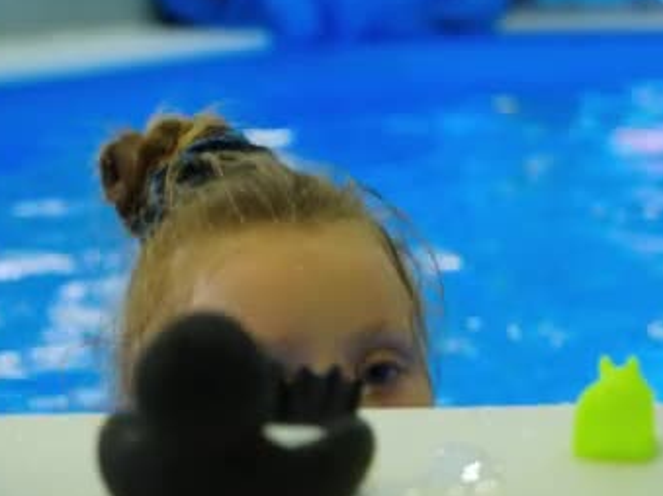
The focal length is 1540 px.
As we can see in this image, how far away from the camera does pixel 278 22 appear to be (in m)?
6.71

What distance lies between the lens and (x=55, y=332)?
2.72 meters

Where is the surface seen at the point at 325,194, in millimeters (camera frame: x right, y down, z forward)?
(-5, -49, 1395)

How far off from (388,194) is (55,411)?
1478 mm

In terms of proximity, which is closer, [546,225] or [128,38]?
[546,225]

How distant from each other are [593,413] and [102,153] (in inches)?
39.0

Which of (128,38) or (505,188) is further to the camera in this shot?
(128,38)

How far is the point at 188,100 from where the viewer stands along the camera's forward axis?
15.9ft

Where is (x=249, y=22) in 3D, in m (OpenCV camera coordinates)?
(-0.38, -1.04, 7.07)

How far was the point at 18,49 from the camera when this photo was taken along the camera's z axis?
5.53 m

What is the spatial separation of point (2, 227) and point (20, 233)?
0.20 feet

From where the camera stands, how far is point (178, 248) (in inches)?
53.3

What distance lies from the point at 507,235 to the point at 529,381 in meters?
0.81

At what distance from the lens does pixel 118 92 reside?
193 inches

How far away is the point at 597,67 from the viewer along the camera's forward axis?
20.5 feet

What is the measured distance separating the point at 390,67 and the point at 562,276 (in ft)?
10.0

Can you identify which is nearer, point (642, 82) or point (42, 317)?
point (42, 317)

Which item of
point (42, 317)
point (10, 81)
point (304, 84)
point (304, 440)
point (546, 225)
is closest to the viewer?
point (304, 440)

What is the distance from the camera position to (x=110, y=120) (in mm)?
4531

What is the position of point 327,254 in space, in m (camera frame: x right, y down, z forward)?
(0.00, 0.01, 1.30)

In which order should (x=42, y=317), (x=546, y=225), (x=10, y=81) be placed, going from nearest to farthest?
(x=42, y=317) → (x=546, y=225) → (x=10, y=81)

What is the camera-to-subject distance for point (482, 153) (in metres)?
4.32

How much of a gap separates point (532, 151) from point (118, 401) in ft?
9.93
